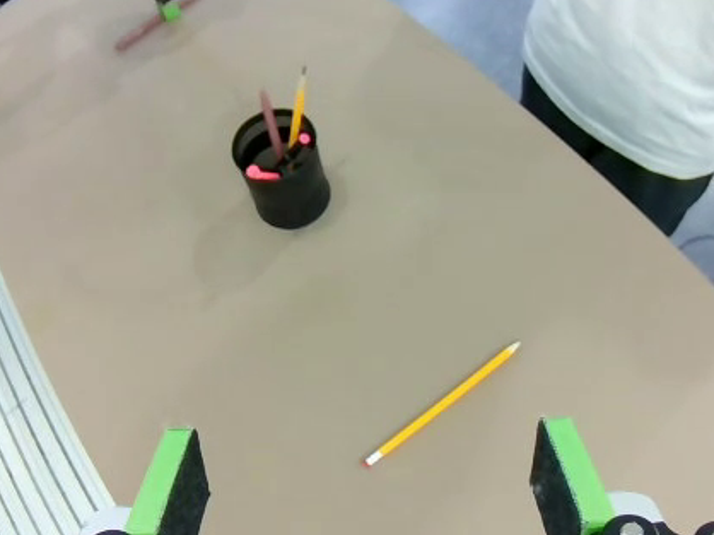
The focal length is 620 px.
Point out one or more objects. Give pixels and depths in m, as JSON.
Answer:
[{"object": "holder", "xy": [284, 183], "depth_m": 0.559}, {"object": "pencil", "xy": [443, 402], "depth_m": 0.546}]

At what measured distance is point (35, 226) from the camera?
0.682 meters

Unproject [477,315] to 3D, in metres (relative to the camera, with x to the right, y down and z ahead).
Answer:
(0.115, 0.046, 0.582)

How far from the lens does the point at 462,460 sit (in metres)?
0.528

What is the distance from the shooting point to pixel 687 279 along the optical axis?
571 mm

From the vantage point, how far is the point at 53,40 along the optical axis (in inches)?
32.21

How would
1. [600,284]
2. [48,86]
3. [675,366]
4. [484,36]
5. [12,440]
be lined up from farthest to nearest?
[484,36] > [48,86] > [12,440] > [600,284] > [675,366]

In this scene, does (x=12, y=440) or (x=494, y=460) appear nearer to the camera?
(x=494, y=460)

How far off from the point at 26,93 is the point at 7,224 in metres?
0.220

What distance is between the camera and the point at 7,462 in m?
0.705

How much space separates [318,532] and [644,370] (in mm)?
338

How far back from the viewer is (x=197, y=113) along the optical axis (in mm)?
721

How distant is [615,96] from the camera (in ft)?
2.253

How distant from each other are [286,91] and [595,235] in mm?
391

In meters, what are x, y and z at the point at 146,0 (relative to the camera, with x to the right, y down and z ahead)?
(-0.314, -0.395, 0.826)

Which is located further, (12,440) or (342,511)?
(12,440)

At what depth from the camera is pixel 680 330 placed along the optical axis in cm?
55.1

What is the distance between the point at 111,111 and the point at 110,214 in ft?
0.516
